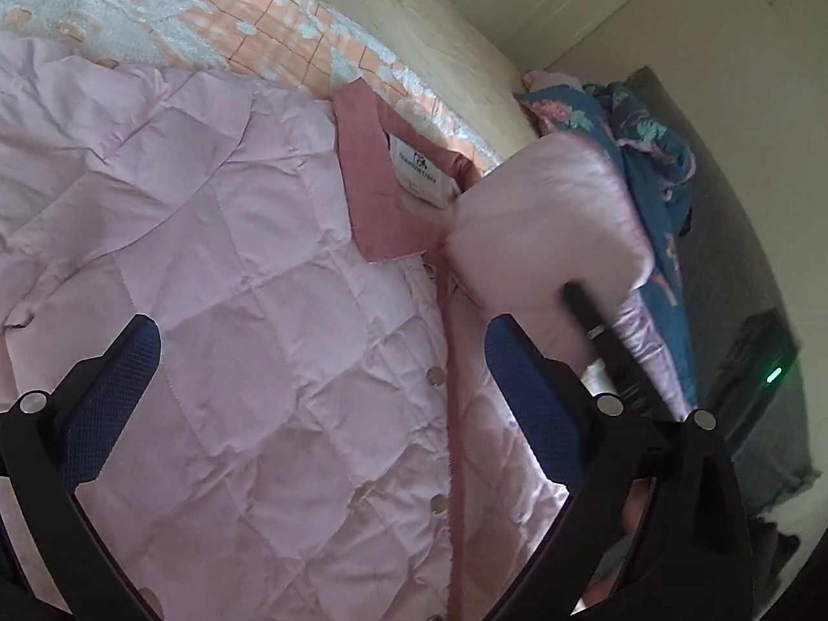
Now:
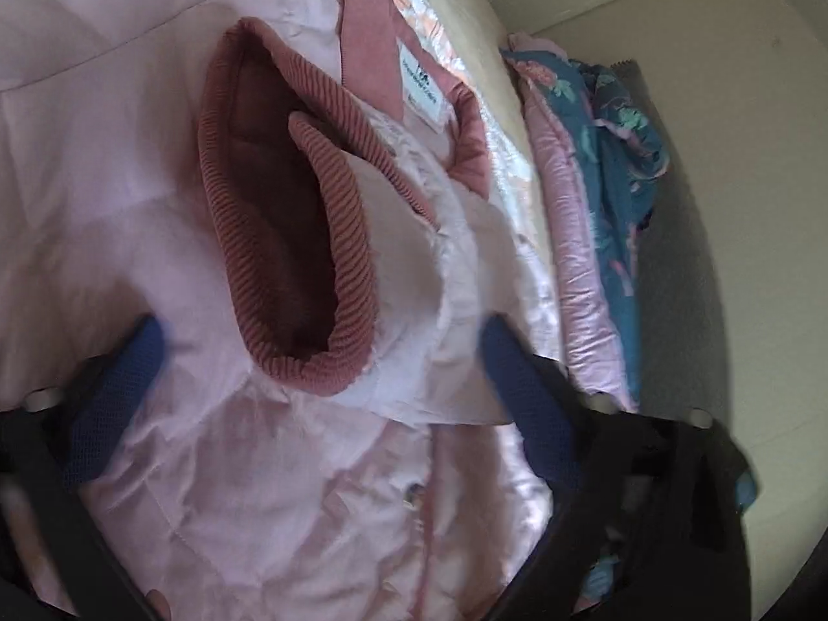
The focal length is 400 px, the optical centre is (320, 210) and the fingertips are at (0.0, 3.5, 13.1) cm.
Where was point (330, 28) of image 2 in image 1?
[329, 149]
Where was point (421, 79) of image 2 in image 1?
[419, 166]
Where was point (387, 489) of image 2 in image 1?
[409, 497]
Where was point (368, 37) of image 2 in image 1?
[361, 149]
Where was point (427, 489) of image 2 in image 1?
[451, 500]
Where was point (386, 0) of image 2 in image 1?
[375, 107]
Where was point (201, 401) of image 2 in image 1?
[259, 428]
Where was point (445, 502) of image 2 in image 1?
[470, 511]
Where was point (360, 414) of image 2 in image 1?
[382, 439]
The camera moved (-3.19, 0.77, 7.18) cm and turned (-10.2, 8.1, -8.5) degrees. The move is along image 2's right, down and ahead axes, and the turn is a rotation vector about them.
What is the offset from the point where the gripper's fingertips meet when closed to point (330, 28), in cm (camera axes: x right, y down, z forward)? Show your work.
In image 1: (329, 149)
Lens distortion: small
Corrected for the turn = (329, 149) rotated by (10.2, -8.1, 8.5) degrees = (286, 71)
Disparity in x = 286 - 330 = -44 px
Pixels from centre = 286 - 320 = -34 px
Depth = (focal length * move right - pixels from centre * move ahead) / disparity = (400 * (-3.19) - (-34) * 7.18) / (-44) = (-1276 - (-244.12)) / (-44) = -1031.88 / (-44) = 23.5 cm
Right of the camera ~ 0.7 cm
Down from the camera ~ -11.6 cm
Offset = (right, down, depth) - fingertips = (0.7, -11.6, 23.5) - (0.0, 3.5, 13.1) = (0.7, -15.1, 10.4) cm
Is that point where the fingertips would close? no
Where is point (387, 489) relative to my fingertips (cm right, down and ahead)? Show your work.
In image 1: (409, 497)
Lens distortion: too large to triangulate
Depth by eye ~ 16.2 cm
Right of the camera ~ 3.4 cm
Down from the camera ~ 13.9 cm
Offset = (right, down, depth) - fingertips = (3.4, 13.9, 16.2) - (0.0, 3.5, 13.1) = (3.4, 10.4, 3.1) cm
Is that point where the fingertips would close? no
